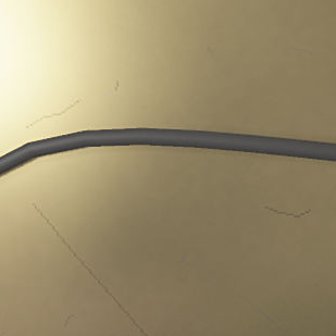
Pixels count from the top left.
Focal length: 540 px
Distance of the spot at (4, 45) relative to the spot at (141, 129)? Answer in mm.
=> 49 millimetres or so.
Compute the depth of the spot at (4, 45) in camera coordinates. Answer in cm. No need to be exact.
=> The camera is 15 centimetres from the spot at (4, 45).
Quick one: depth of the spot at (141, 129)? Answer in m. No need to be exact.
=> Roughly 0.16 metres from the viewpoint.
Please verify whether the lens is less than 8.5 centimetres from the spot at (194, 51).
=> no
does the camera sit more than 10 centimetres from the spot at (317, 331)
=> yes
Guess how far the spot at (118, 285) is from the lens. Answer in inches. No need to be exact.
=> Its depth is about 7 inches.
